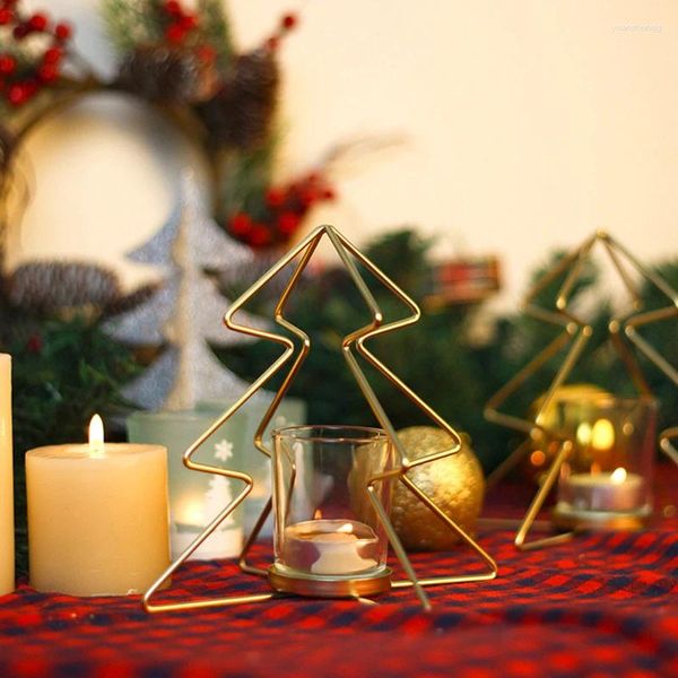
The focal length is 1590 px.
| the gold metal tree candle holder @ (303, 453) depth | 68.3 centimeters |
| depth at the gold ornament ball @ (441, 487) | 77.1 centimeters |
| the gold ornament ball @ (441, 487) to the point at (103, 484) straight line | 17.4 centimeters |
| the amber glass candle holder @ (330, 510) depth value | 68.8 centimeters |
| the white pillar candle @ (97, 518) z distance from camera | 68.7 centimeters |
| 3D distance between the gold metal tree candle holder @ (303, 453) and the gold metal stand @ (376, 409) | 4.3 centimeters |
